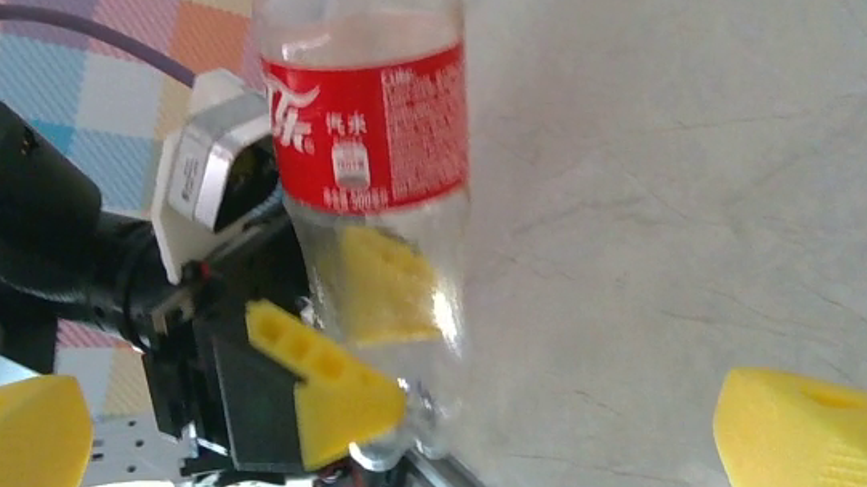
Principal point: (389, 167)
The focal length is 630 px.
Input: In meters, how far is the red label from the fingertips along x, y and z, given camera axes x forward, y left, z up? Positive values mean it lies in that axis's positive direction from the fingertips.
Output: 0.082, 0.007, 0.043
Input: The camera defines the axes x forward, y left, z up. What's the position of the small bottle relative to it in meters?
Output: 0.166, 0.008, 0.041
